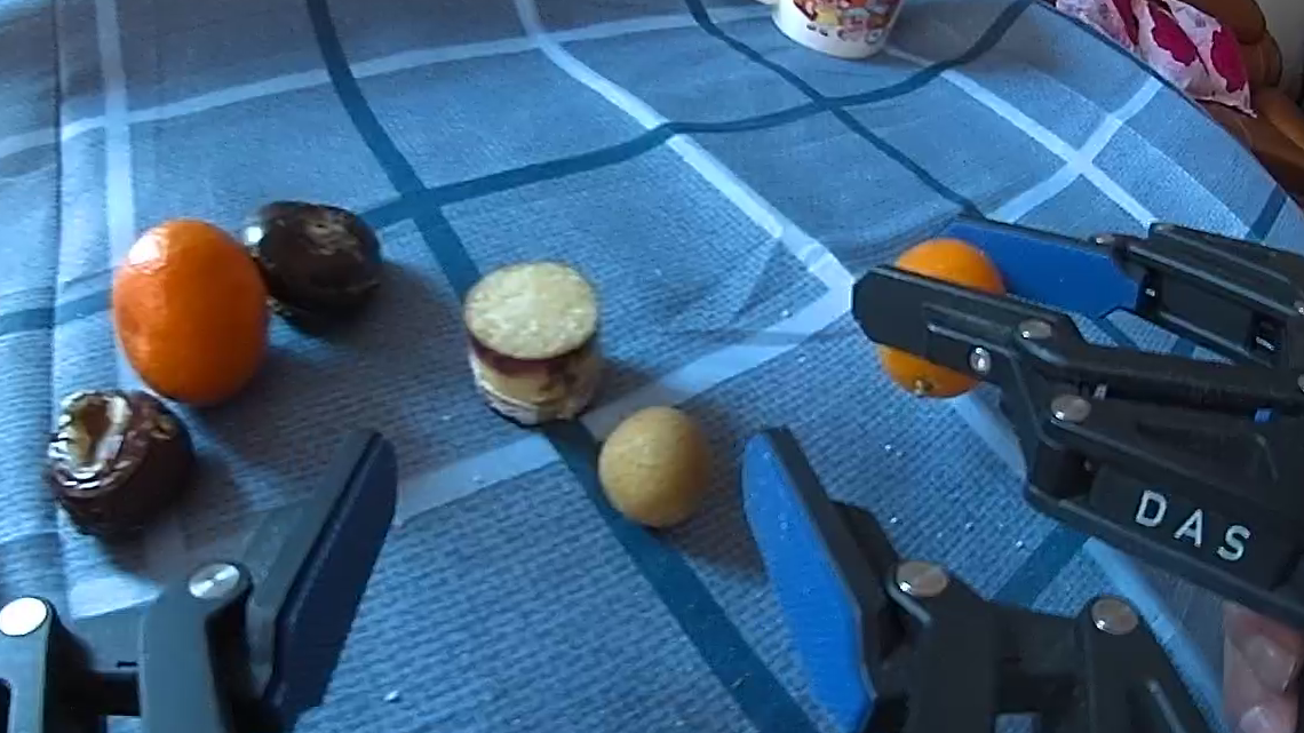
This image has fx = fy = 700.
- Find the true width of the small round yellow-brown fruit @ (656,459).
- 1 in.
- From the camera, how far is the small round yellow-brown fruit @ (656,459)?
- 6 in.
